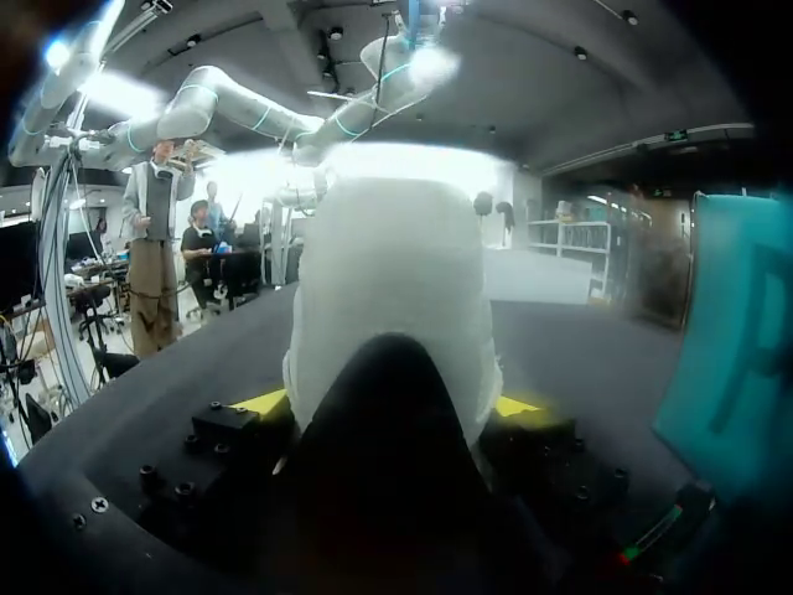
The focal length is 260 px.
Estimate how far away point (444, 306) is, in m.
0.076
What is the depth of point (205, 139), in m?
3.223
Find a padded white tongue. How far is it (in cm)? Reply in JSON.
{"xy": [392, 257], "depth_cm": 7.4}
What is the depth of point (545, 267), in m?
0.455
